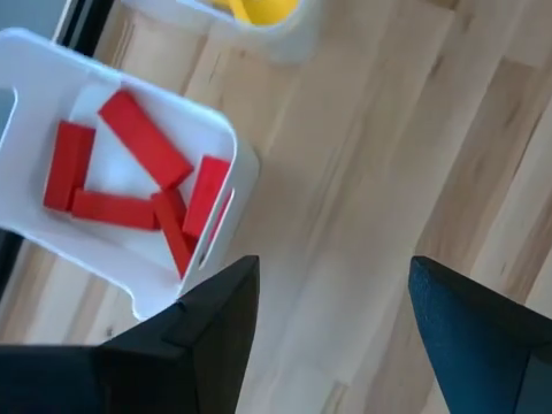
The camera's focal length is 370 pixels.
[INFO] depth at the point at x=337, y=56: 0.291 m
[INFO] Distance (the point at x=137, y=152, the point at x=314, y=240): 0.161 m
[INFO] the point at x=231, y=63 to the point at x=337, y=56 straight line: 0.087 m
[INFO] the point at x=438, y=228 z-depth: 0.273 m
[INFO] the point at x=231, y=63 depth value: 0.312 m
